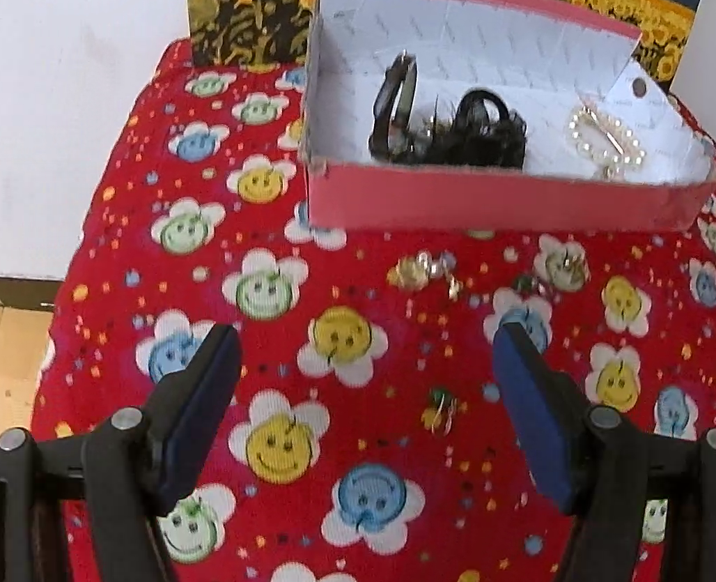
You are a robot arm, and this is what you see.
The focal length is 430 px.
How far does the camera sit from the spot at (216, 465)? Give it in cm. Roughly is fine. 16 centimetres.
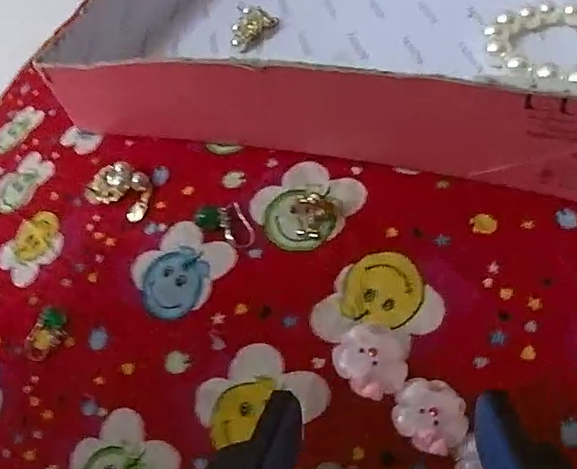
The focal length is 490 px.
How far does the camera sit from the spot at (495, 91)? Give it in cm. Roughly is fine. 12 centimetres.
